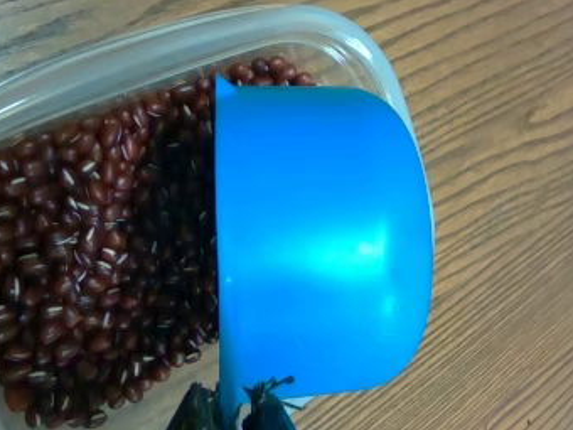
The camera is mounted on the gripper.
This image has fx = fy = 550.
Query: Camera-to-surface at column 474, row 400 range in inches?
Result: 13
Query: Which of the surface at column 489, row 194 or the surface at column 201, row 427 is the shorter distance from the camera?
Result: surface at column 201, row 427
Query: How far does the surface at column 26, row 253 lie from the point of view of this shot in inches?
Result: 6
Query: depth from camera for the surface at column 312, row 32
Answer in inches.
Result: 7
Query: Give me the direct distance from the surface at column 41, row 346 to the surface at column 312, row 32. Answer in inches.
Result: 5
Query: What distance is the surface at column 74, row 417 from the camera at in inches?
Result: 6
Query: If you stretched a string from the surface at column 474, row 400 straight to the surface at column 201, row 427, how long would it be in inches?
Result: 12
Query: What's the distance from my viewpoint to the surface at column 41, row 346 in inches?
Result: 6
